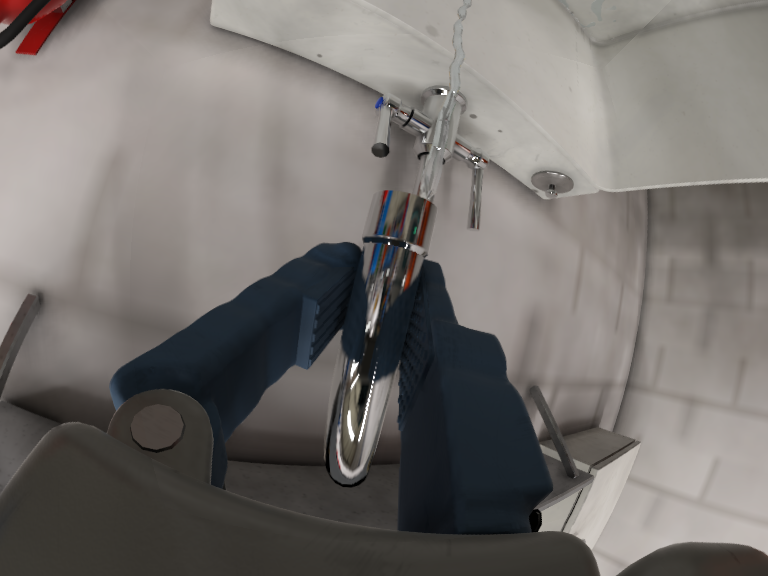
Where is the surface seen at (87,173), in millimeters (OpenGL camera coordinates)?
(-277, 107, -198)

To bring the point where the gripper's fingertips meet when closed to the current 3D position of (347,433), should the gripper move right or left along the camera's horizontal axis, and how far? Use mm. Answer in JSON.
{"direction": "left", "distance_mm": 24}

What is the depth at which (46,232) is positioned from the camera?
18.0 centimetres

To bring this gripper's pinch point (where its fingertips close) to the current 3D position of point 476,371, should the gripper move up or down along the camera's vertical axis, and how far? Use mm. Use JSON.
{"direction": "down", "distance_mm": 19}

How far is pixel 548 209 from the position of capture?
0.513 metres

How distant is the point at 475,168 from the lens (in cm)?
34.5

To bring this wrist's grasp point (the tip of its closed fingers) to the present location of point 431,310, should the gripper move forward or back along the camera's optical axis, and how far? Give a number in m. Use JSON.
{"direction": "back", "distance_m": 0.048}

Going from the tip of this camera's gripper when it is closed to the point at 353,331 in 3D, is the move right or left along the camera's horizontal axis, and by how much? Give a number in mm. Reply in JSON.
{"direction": "left", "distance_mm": 21}

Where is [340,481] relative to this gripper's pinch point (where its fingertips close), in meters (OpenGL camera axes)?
(-0.031, -0.091, 0.010)

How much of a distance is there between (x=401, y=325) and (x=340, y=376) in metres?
0.028

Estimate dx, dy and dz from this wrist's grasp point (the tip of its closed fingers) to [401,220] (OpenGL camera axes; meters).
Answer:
(-0.005, 0.023, 0.037)

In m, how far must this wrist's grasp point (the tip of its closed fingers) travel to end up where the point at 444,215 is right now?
0.276

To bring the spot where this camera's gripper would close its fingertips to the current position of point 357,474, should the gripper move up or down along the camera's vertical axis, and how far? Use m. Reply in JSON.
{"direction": "down", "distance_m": 0.083}

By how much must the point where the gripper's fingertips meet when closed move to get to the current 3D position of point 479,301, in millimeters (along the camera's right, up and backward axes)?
(122, -18, -290)

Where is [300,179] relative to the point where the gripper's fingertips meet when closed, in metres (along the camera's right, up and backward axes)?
(-0.095, 0.110, -0.161)

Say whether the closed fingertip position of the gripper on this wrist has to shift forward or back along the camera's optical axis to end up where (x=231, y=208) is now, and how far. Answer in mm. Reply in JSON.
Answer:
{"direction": "forward", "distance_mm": 130}

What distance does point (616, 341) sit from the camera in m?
0.731

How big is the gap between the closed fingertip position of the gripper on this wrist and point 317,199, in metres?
0.209

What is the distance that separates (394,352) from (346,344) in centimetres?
1.7

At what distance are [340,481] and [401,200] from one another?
0.127 metres
